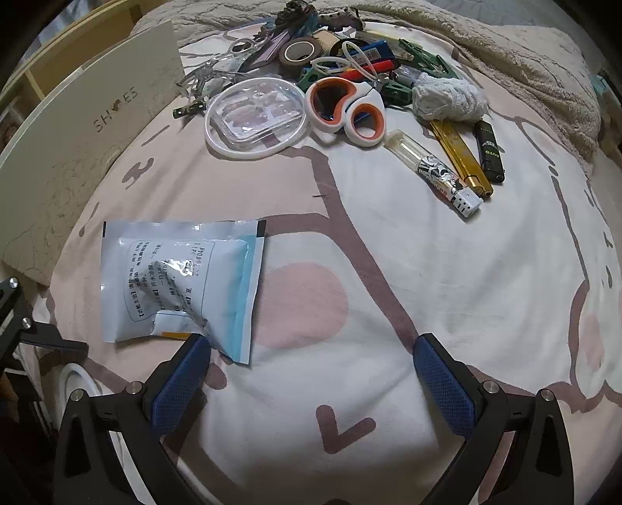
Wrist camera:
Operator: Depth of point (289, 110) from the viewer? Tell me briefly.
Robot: Approximately 15.3 cm.
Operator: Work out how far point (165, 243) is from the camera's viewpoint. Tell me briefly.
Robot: 10.6 cm or so.
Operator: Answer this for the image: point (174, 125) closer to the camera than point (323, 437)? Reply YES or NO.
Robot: NO
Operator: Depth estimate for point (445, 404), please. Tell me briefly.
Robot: Roughly 6.9 cm.
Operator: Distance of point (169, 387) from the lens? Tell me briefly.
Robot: Depth: 6.8 cm.
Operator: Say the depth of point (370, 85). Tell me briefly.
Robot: Maybe 14.5 cm.
